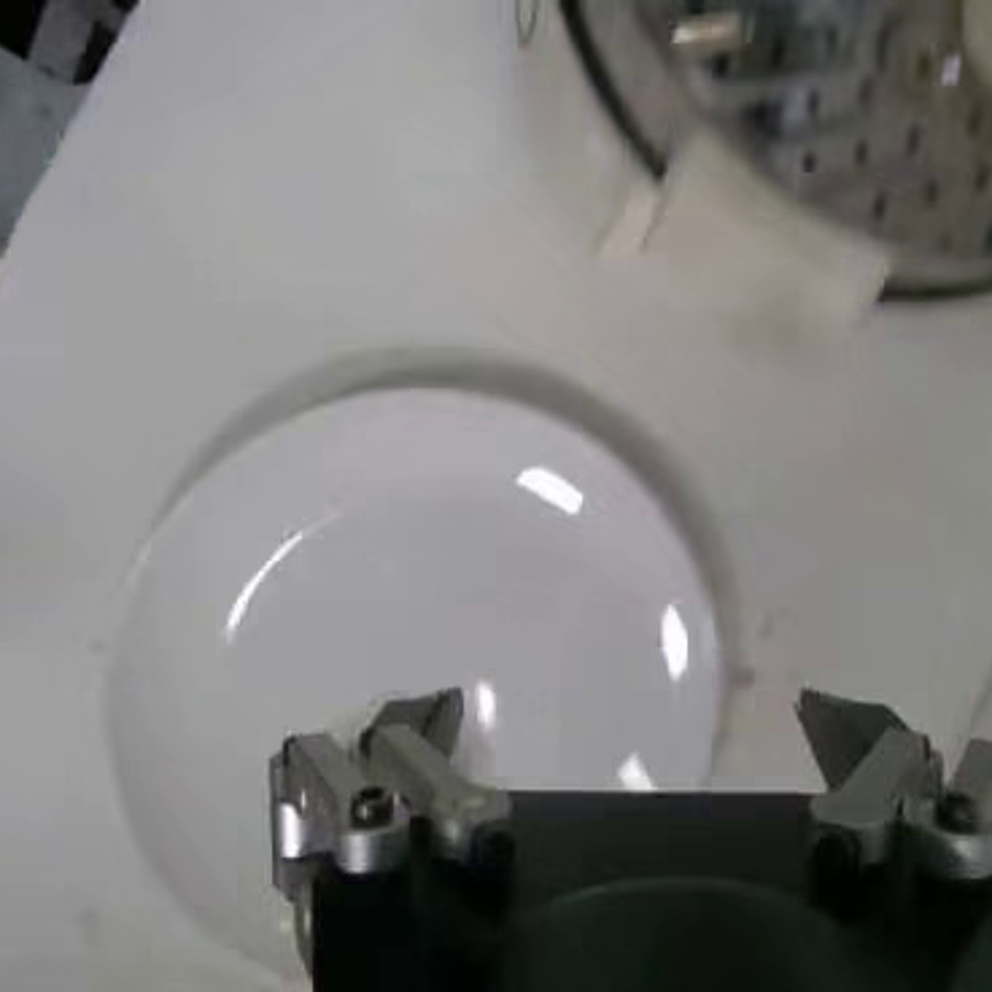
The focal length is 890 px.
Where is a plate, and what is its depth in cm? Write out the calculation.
Pixel: (408, 621)
Edges: (112, 725), (683, 538)
Size in the image = √((683 - 112)² + (725 - 538)²) = 601 px
Actual size ≈ 29.8 cm
Distance from the camera = focal length · actual size / size in the image = 890 · 29.8 / 601 = 44.1 cm
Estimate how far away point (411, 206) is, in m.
0.460
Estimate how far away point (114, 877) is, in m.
0.446
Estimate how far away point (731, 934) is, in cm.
12.7
